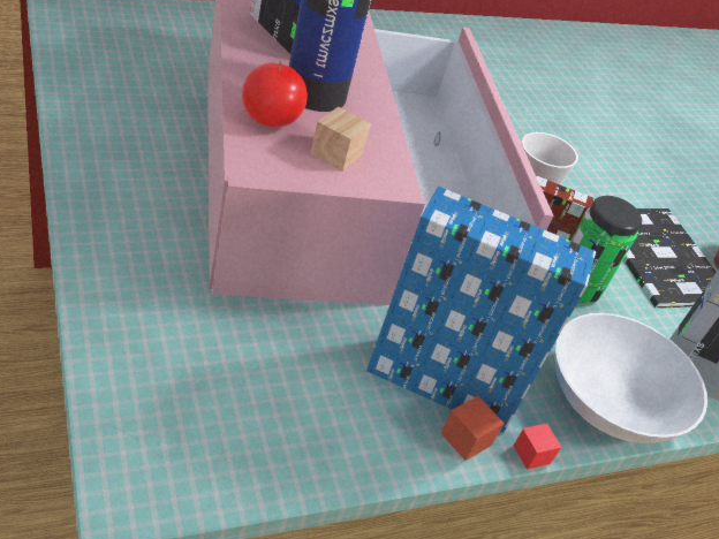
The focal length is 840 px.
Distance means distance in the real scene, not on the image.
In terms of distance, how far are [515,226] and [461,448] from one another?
9.49 inches

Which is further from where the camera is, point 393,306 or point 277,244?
point 277,244

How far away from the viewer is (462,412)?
867mm

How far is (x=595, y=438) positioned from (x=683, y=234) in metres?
0.452

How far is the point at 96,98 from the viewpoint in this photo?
1.187 m

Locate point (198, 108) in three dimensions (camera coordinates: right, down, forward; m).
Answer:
(-0.233, -0.233, 1.224)

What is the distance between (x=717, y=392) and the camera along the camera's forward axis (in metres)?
1.015

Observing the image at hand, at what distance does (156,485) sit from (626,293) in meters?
0.674

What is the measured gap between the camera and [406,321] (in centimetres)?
86.6

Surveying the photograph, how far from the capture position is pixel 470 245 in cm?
78.0

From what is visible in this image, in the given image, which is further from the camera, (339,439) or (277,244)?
(277,244)

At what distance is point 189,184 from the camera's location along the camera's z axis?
3.595ft

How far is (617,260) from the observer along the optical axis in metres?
1.045

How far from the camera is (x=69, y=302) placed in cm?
91.0

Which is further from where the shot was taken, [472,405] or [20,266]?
[20,266]

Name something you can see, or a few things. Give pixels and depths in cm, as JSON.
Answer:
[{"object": "block", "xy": [340, 138], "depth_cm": 89.8}, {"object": "cube", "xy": [537, 446], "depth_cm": 86.9}, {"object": "bowl", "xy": [628, 379], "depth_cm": 100.6}, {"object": "jar", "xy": [608, 240], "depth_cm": 101.9}]

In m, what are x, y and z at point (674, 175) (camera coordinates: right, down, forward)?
(0.518, -0.154, 1.386)

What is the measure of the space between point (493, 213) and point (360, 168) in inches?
7.34
